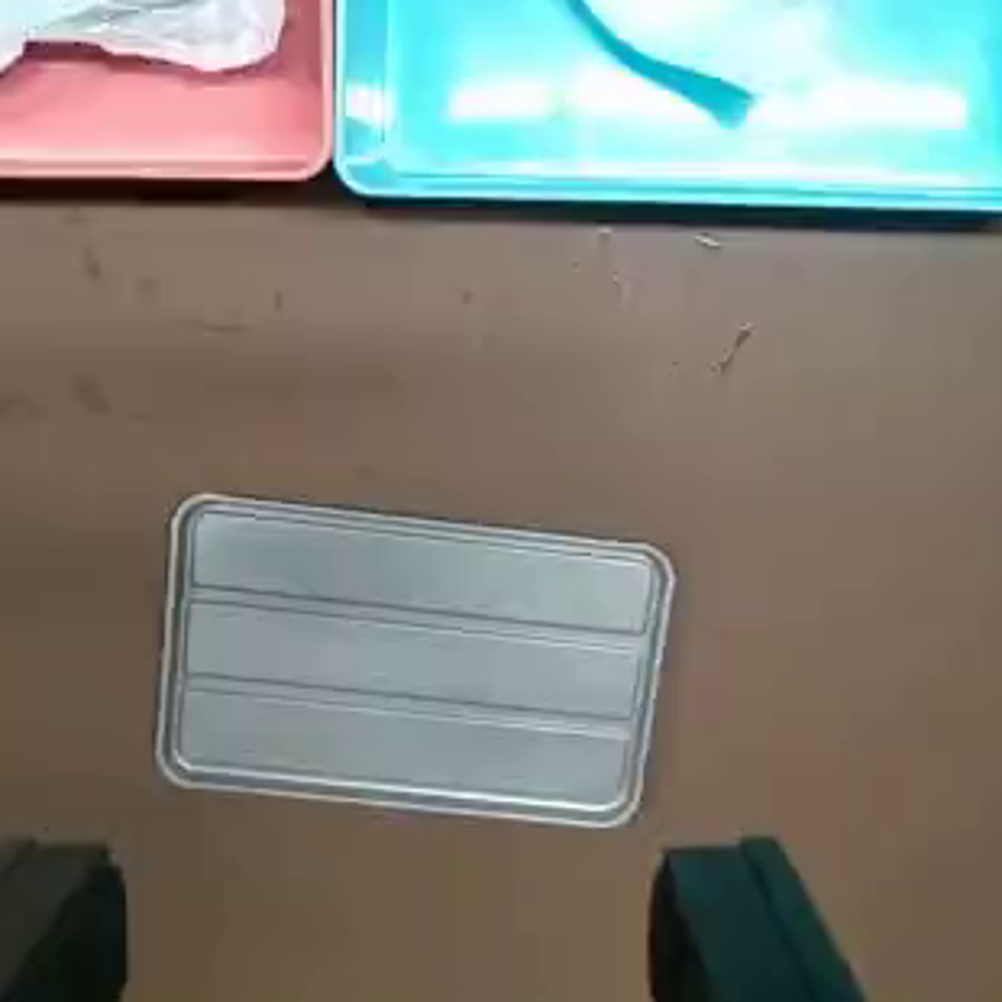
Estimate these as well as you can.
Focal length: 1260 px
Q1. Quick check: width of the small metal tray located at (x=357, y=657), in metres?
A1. Approx. 0.146 metres.

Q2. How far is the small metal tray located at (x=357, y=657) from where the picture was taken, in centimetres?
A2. Approx. 60.5 centimetres.

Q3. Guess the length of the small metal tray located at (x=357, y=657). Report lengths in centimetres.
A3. Approx. 23.8 centimetres.

